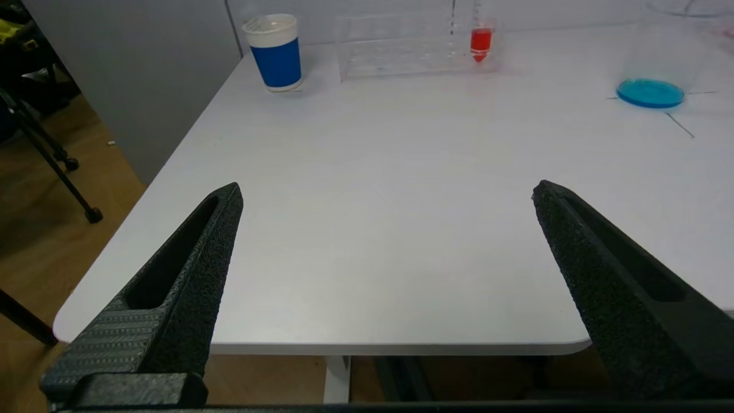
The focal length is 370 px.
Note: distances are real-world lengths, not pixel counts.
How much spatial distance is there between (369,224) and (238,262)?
12.2 cm

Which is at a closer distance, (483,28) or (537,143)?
(537,143)

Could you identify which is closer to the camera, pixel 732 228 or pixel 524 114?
pixel 732 228

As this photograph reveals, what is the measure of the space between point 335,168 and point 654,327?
1.175 feet

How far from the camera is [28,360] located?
1.154 metres

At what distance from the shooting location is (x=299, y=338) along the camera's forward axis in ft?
0.877

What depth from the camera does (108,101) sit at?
892 mm

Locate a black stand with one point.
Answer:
(51, 166)

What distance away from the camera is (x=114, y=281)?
0.324 meters

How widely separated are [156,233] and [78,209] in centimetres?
173.5

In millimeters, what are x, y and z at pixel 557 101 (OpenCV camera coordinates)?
(249, -131, 471)

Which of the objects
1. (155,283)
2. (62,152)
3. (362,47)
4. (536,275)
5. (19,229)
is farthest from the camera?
(62,152)

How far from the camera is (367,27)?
0.676 m

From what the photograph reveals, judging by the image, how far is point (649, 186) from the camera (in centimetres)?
34.5

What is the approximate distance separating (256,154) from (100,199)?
1.695 m

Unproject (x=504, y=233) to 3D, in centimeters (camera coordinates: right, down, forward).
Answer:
(12.3, 2.6, 32.1)

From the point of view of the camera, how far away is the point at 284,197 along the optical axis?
38.4cm

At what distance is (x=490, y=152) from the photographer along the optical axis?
1.332 feet
